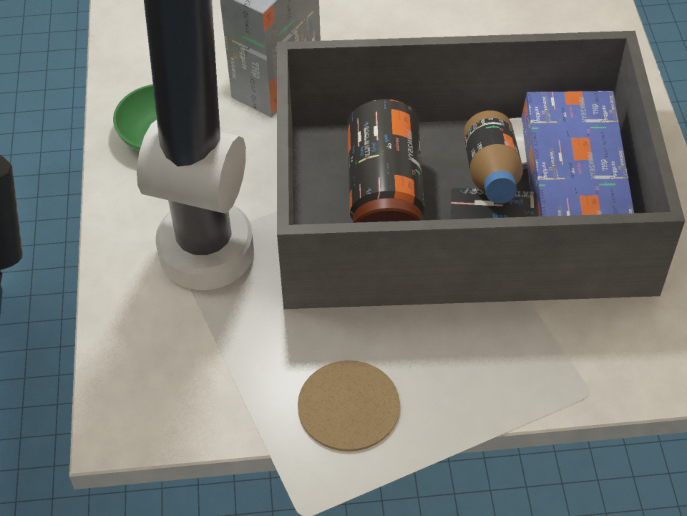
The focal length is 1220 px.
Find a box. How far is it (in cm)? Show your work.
Location: (575, 153)
Opposite edges: (527, 159), (622, 147)
Apparent size = √((622 - 527)² + (159 - 147)²) = 96 px
Physical size ≈ 9.6 cm
Depth = focal length × physical size / apparent size = 1220 × 9.6 / 96 = 122.0 cm
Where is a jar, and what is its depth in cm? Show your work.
Location: (385, 163)
Opposite edges: (348, 161), (421, 159)
Apparent size = √((421 - 348)² + (161 - 159)²) = 73 px
Physical size ≈ 7.3 cm
Depth = focal length × physical size / apparent size = 1220 × 7.3 / 73 = 122.0 cm
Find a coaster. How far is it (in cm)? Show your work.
Location: (348, 405)
Opposite edges: (298, 405), (399, 405)
Apparent size = 399 - 298 = 101 px
Physical size ≈ 9.6 cm
Depth = focal length × physical size / apparent size = 1220 × 9.6 / 101 = 116.0 cm
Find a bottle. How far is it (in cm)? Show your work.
Location: (493, 155)
Opposite edges: (469, 162), (519, 152)
Apparent size = √((519 - 469)² + (162 - 152)²) = 51 px
Physical size ≈ 5.0 cm
Depth = focal length × physical size / apparent size = 1220 × 5.0 / 51 = 119.6 cm
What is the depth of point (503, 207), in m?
1.222
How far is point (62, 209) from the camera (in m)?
2.163
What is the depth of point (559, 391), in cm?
116.6
